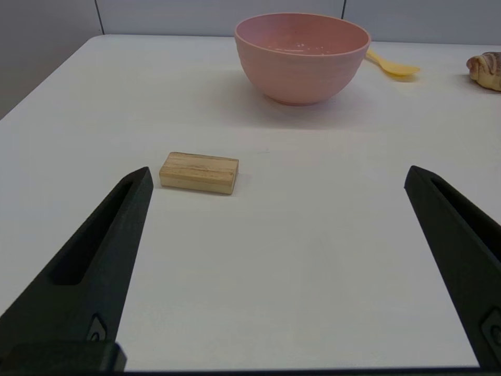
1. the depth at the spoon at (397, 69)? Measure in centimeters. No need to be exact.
48 cm
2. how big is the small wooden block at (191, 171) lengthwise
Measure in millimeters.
62 mm
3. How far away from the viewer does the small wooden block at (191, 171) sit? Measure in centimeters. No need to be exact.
27 cm
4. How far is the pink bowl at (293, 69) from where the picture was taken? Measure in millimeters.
325 mm
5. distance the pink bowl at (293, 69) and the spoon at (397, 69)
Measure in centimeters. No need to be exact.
23 cm
